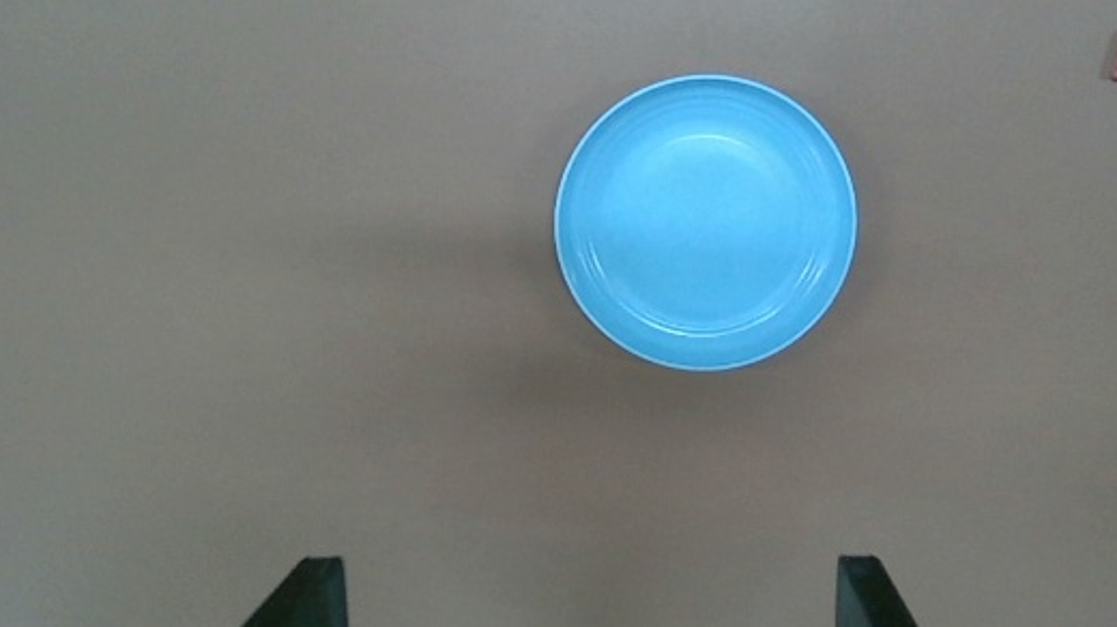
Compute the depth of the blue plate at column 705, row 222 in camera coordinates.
Estimated at 56.3 cm.
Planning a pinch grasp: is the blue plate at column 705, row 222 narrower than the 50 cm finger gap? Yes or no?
yes
